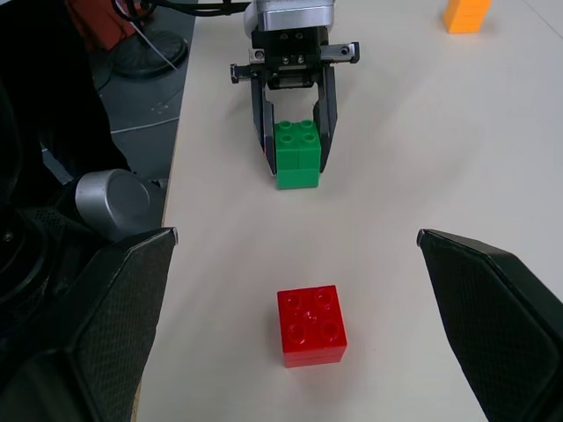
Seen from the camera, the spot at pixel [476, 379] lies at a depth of 7.5 cm.
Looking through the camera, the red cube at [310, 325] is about 16.6 cm away.
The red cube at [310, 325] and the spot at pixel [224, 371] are 6.0 cm apart.
